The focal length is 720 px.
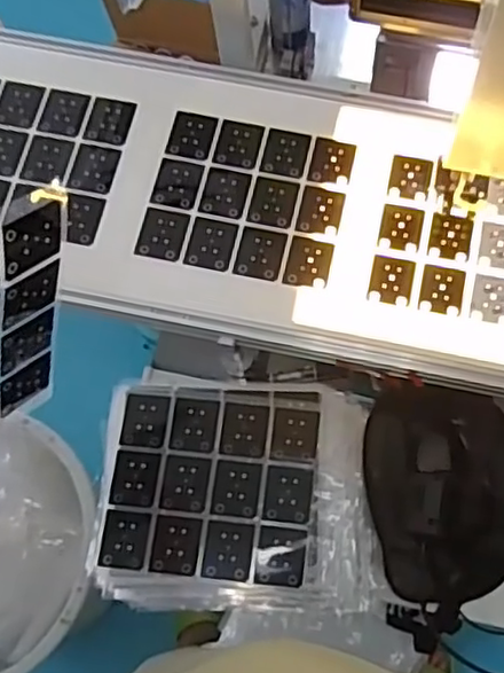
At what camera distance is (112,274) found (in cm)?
86.0

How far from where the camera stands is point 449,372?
833 mm

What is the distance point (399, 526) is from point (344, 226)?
37.3cm

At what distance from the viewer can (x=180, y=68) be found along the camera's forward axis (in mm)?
997

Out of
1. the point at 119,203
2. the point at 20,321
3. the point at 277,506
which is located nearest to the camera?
the point at 20,321

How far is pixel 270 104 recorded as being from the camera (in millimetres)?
948

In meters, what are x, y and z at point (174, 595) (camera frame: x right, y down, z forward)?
(-0.092, 0.311, 0.856)

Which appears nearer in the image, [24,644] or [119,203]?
[119,203]

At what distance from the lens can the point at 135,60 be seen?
1010mm

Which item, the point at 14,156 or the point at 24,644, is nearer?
the point at 14,156

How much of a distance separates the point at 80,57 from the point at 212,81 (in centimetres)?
18.9

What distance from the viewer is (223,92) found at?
3.141 ft

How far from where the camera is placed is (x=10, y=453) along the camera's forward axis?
112.4 cm

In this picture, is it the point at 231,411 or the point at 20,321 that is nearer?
the point at 20,321

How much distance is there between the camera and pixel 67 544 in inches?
47.87

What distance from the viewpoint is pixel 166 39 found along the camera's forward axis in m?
1.815

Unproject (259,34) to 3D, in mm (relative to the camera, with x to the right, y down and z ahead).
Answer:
(14, -470, 1148)

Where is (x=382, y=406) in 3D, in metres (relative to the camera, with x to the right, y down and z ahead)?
(0.166, 0.089, 0.895)

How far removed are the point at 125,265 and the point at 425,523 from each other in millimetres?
474

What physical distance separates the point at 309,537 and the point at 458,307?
32.2cm

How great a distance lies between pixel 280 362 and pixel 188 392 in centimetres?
15.5

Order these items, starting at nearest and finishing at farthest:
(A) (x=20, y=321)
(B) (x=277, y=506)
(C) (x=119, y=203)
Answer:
(A) (x=20, y=321) → (B) (x=277, y=506) → (C) (x=119, y=203)

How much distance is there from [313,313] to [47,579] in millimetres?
693
